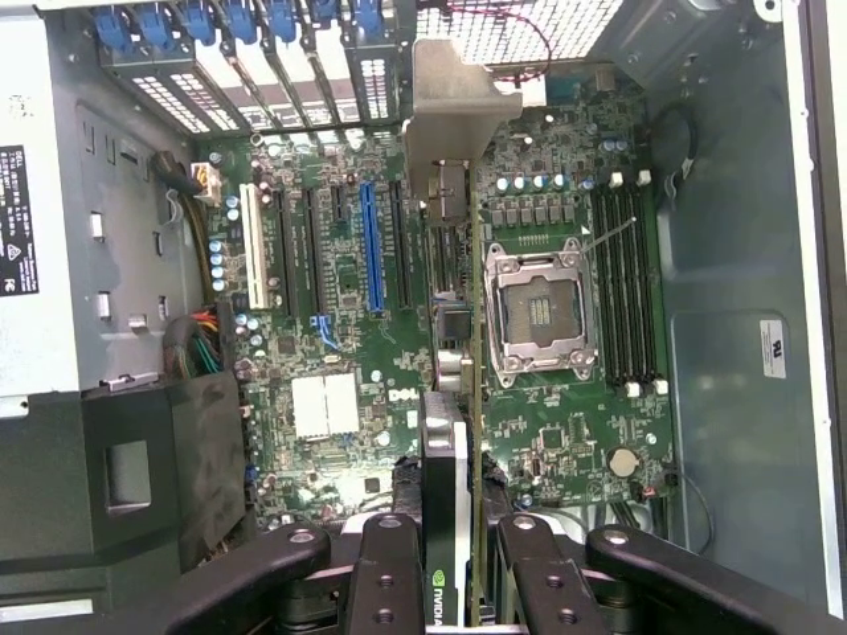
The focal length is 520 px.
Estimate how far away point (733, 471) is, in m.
0.309
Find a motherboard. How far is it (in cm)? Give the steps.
Pixel: (346, 287)
Edge pixels: (236, 332), (659, 289)
Apparent size = √((659 − 236)² + (332 − 289)²) = 425 px
True size ≈ 30.4 cm
Distance = focal length × true size ÷ apparent size = 520 × 30.4 ÷ 425 = 37.2 cm
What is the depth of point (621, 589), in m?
0.095
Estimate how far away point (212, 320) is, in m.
0.342
